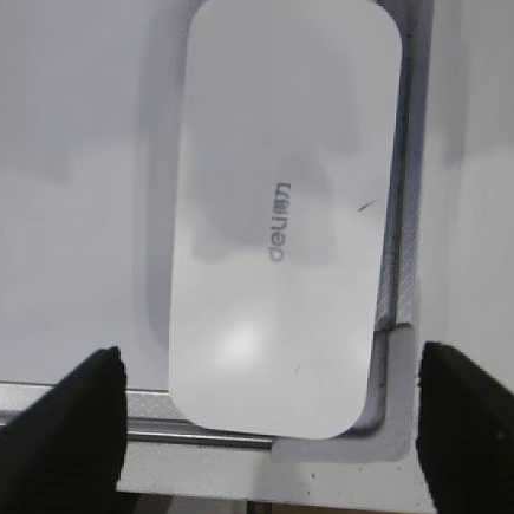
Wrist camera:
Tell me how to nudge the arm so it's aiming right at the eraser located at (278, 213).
right: 0.2 in, up: 0.7 in
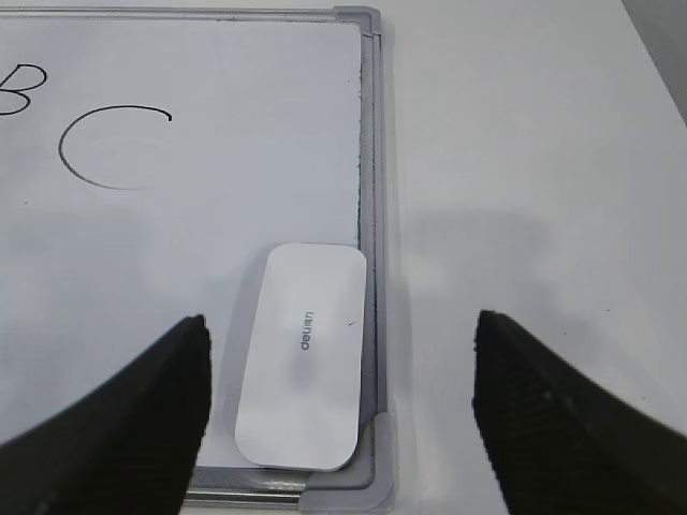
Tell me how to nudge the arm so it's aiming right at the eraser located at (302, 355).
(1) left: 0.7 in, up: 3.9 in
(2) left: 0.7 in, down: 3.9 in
(2)
